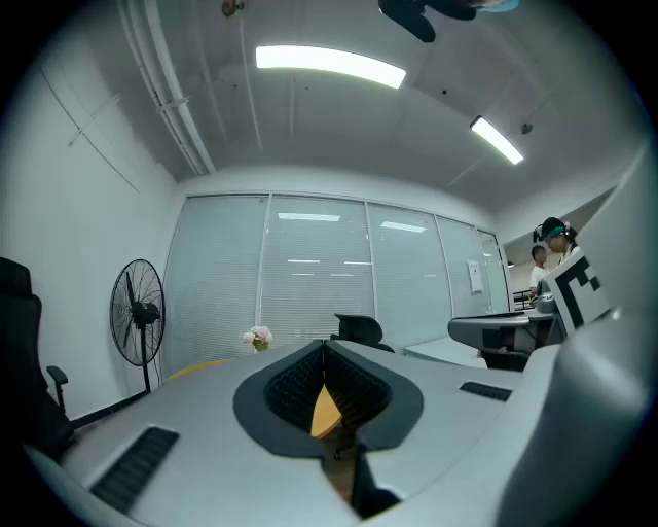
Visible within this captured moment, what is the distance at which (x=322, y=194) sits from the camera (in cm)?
170.1

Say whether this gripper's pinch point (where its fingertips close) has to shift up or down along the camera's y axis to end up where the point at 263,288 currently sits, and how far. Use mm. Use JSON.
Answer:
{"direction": "down", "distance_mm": 176}

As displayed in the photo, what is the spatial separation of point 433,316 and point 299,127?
10.426ft

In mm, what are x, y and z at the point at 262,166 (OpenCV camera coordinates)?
(-842, -1234, 1687)

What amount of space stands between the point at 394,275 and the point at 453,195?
86.62 inches

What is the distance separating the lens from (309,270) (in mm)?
1480

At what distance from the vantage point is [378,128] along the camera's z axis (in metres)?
1.89

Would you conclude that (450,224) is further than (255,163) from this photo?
Yes

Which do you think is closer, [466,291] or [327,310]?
[327,310]

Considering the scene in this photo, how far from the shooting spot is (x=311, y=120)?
70.94 inches

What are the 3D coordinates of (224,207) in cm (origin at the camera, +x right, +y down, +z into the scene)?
(-116.7, -63.0, 148.6)

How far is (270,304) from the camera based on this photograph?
1.34 meters

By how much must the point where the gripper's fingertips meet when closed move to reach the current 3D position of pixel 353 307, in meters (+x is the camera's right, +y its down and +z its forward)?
(0.220, 0.365, 1.346)

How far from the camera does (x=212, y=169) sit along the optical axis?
5.007 ft

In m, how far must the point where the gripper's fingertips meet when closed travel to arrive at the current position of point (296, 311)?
1.34

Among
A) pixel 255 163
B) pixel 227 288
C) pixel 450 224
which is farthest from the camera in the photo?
pixel 450 224

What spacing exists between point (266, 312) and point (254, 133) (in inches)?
99.95

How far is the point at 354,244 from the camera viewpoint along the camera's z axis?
162.9cm

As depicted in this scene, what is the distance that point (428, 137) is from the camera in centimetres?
191.1

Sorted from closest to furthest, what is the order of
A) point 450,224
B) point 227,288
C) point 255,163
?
point 227,288 < point 255,163 < point 450,224

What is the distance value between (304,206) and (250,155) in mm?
1125

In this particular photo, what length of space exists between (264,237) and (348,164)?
1.50m

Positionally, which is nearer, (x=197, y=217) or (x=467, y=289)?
(x=197, y=217)

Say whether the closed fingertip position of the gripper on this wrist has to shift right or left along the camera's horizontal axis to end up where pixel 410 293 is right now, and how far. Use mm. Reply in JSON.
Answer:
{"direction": "right", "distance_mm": 898}

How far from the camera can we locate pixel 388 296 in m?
1.54

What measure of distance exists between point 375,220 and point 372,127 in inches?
62.94

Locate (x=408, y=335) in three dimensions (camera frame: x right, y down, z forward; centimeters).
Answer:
(85.0, 76.5, 147.9)
